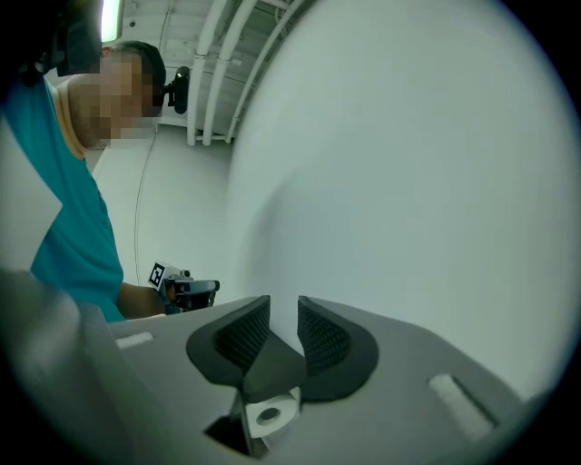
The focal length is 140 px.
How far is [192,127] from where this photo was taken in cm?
98.6

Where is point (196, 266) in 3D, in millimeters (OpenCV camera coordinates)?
(-767, 297, 988)

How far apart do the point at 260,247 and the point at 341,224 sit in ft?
0.844

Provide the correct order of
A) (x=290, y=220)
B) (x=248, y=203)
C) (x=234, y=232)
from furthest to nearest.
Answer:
1. (x=234, y=232)
2. (x=248, y=203)
3. (x=290, y=220)

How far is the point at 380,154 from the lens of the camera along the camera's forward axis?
109 millimetres

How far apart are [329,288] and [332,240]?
0.192 ft

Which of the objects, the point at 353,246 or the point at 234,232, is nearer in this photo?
the point at 353,246

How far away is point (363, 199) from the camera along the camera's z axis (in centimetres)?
12.6

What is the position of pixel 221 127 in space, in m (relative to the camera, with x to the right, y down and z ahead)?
(-0.750, -1.140, 1.222)

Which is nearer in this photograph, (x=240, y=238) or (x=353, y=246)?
(x=353, y=246)

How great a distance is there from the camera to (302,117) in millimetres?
225

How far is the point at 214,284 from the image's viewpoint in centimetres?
28.8

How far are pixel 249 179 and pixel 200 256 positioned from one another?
0.880 meters

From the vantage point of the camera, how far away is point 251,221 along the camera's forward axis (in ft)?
1.463

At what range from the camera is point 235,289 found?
63.8 cm

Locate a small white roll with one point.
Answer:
[269,416]

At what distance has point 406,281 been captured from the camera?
86 millimetres

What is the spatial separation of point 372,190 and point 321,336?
130 millimetres
